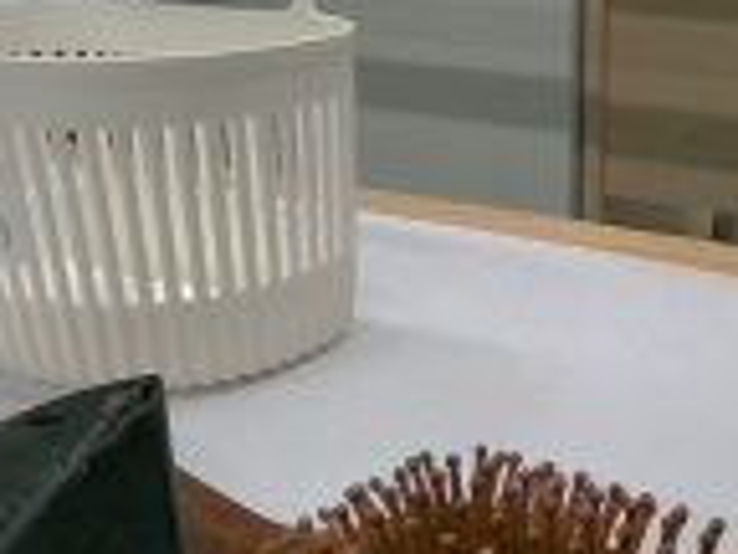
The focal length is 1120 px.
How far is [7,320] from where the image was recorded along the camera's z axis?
1.135ft

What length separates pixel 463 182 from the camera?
1.668 metres

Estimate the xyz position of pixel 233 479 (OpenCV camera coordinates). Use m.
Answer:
(-0.034, 0.053, 0.295)

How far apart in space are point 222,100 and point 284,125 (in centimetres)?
2.1

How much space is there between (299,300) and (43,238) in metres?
0.075

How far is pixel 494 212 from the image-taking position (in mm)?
590

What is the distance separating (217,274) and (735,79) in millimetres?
1231

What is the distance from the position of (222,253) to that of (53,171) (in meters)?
0.050

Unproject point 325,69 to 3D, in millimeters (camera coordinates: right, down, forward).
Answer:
(-11, -60, 339)

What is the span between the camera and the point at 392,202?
1.977 feet

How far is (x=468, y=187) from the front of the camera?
5.462ft

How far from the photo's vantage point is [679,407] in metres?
0.317

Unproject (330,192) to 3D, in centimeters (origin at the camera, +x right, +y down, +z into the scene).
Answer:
(-1.0, -2.6, 35.5)

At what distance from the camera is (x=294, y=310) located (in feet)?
1.161

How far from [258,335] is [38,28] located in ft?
0.530

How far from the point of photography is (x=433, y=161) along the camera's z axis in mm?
1688

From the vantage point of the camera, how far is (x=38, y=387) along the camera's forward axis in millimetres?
357

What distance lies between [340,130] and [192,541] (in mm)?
149
